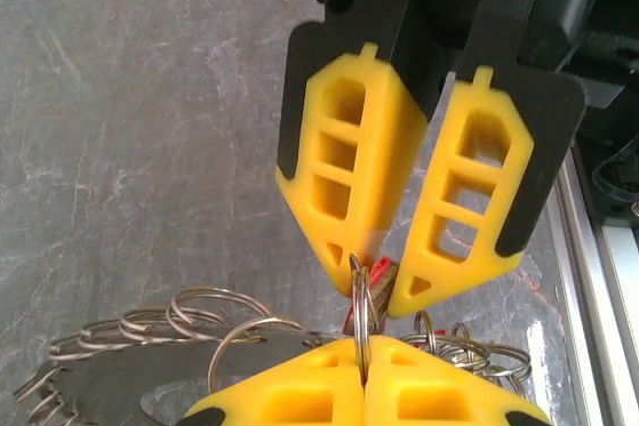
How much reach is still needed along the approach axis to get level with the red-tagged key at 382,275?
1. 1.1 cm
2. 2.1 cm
2

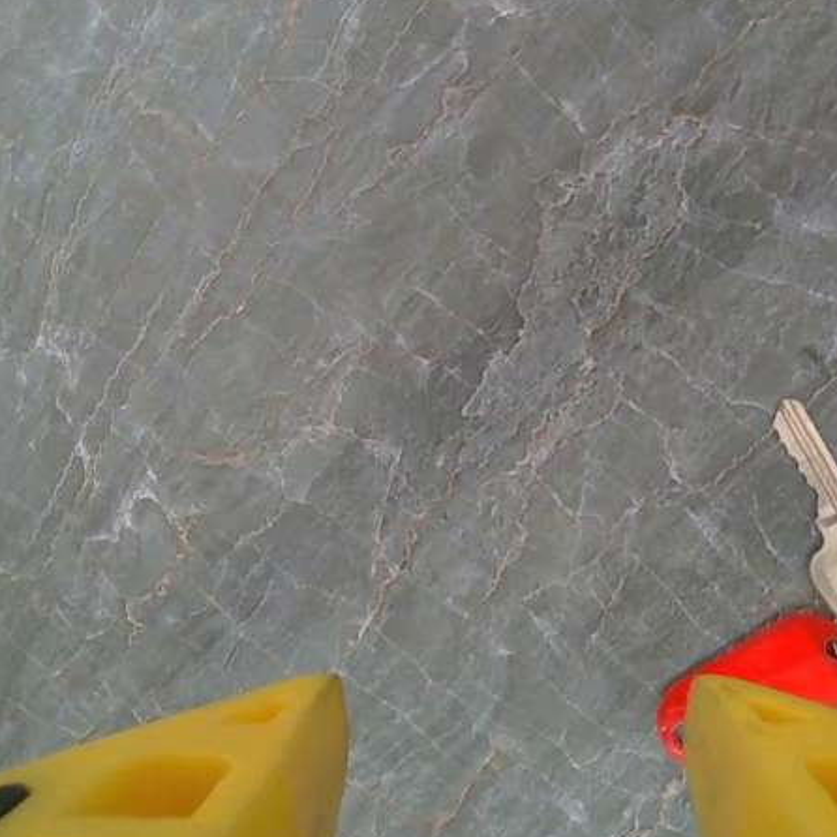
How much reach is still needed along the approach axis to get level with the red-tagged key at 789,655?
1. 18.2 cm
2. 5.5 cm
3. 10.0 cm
2

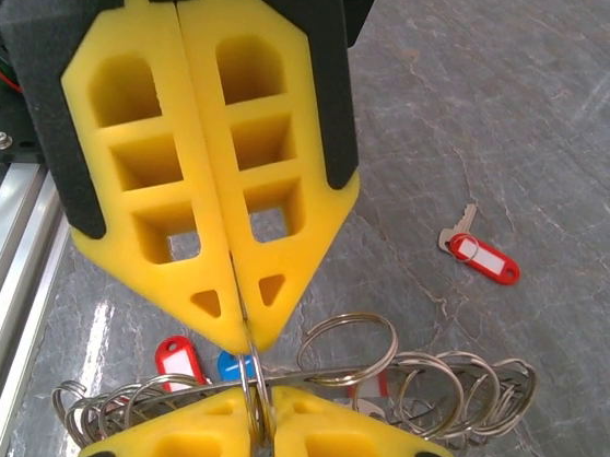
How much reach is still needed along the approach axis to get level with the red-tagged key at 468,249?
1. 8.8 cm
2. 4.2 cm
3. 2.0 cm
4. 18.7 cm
4

